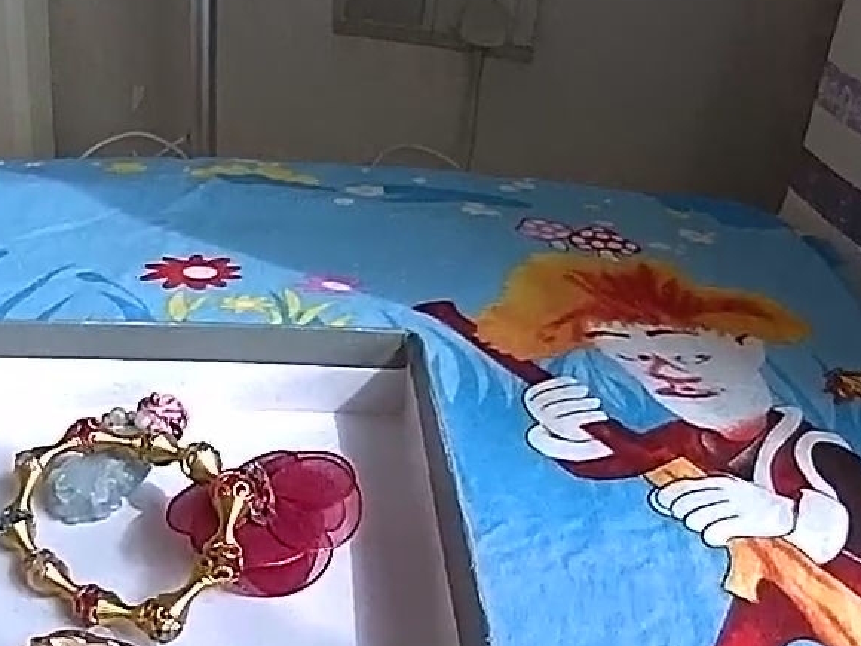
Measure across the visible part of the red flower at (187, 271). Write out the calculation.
Physical size ≈ 4.0 cm
Opposite edges: (144, 271), (239, 271)
Apparent size = 239 - 144 = 95 px
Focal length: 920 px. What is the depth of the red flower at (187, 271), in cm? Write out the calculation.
Distance from the camera = focal length · physical size / apparent size = 920 · 4.0 / 95 = 38.7 cm
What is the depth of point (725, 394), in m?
0.328
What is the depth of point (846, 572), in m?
0.248
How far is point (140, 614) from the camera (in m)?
0.212
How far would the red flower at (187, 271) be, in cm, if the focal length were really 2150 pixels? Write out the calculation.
Distance from the camera = focal length · physical size / apparent size = 2150 · 4.0 / 95 = 90.5 cm
